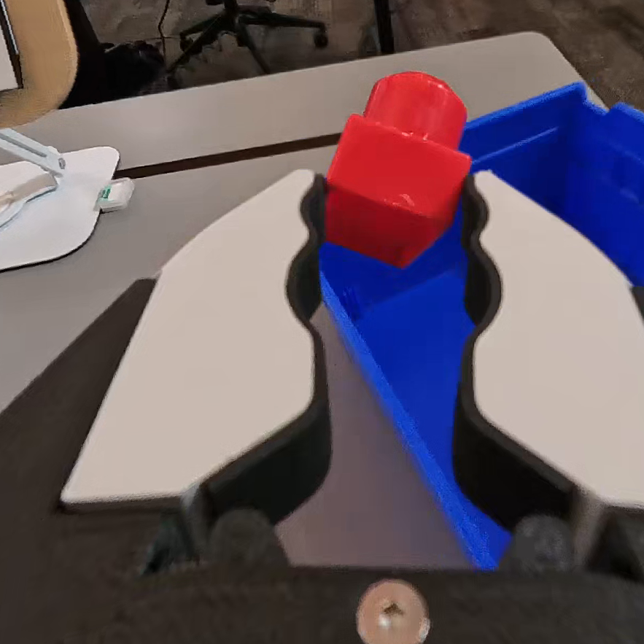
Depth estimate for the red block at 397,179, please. 13.0 cm
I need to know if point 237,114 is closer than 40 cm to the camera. no
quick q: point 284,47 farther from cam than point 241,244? yes
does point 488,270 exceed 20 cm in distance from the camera no
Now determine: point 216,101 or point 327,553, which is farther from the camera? point 216,101
